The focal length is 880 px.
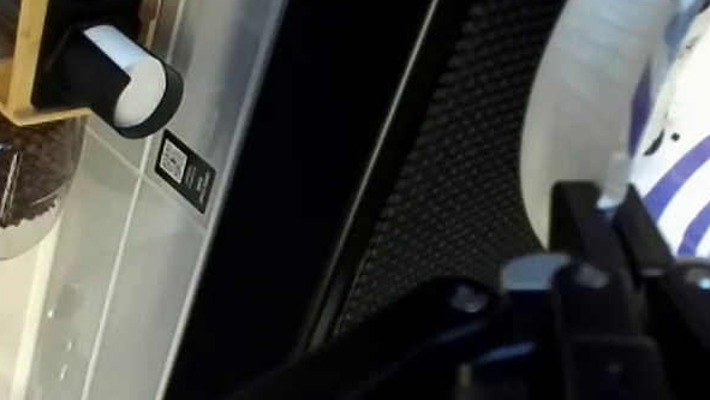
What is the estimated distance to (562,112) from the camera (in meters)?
0.17

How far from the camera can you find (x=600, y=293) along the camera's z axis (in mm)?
122

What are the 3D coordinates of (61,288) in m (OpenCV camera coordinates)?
(-0.320, 0.097, 1.010)

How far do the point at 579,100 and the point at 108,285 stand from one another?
2.804 feet

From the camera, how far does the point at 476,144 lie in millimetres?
292

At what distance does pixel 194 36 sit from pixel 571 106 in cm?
67.1

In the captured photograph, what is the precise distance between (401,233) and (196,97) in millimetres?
561

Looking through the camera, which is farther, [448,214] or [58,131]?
[58,131]

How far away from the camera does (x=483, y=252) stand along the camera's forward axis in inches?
14.01

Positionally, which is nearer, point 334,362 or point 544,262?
point 334,362

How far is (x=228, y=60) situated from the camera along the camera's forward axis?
779 mm

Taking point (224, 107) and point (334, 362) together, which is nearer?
point (334, 362)

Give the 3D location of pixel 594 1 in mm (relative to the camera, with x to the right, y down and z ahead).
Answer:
(46, -38, 165)

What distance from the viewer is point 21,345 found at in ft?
3.52

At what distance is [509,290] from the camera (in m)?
0.13

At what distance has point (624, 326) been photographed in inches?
4.43

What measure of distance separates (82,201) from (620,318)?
2.937 feet

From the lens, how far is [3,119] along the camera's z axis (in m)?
0.80

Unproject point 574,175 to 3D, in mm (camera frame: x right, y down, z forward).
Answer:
(42, -5, 166)

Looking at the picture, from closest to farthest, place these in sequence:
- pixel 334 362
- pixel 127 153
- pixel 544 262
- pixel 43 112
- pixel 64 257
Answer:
1. pixel 334 362
2. pixel 544 262
3. pixel 43 112
4. pixel 127 153
5. pixel 64 257

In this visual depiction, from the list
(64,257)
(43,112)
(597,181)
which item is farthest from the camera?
(64,257)

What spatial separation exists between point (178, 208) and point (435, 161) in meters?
0.62

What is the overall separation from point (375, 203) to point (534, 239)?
147 mm
